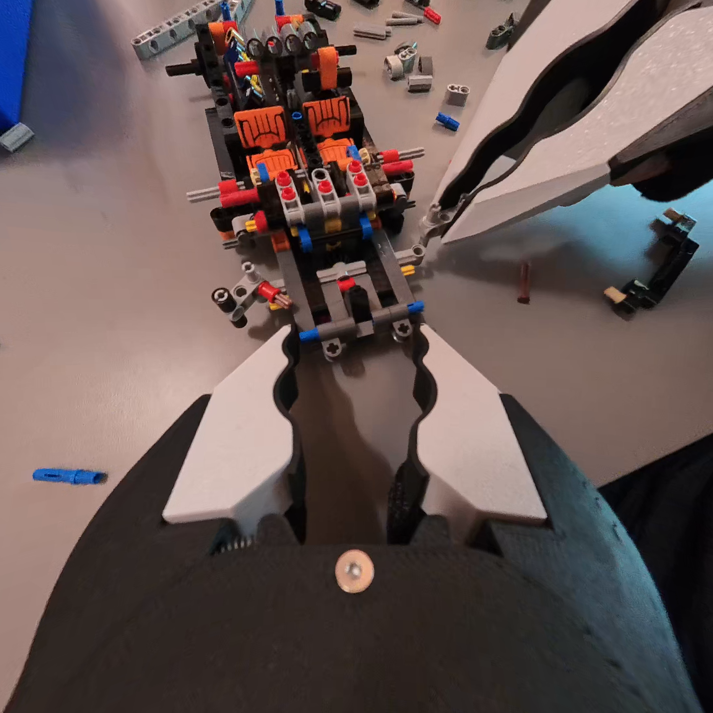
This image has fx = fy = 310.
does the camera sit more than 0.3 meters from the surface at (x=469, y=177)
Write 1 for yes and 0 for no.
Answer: 0
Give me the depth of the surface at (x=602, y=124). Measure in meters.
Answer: 0.102 meters
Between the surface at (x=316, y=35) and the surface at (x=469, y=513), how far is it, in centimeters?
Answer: 19.6 centimeters
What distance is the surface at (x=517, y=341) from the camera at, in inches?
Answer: 6.2 inches
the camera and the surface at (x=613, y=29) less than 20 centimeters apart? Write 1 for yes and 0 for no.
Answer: 1
